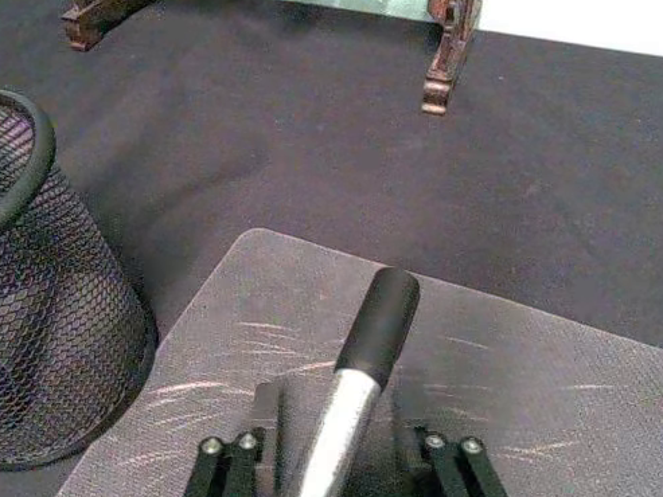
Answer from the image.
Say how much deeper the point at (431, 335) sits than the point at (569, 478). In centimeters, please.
3.4 centimeters
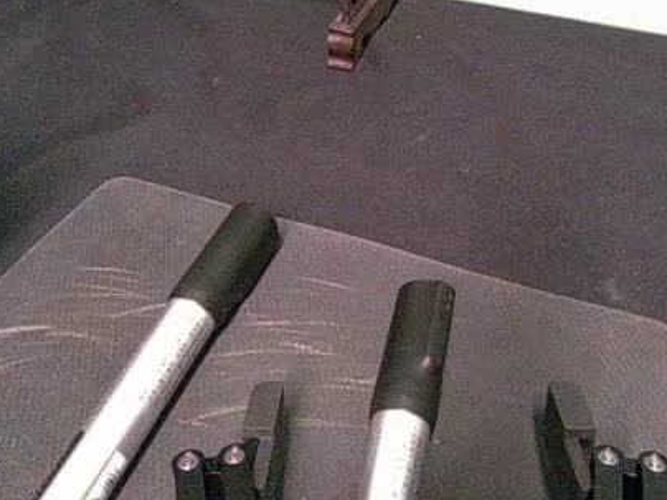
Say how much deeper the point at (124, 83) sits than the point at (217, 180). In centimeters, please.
5.4 centimeters
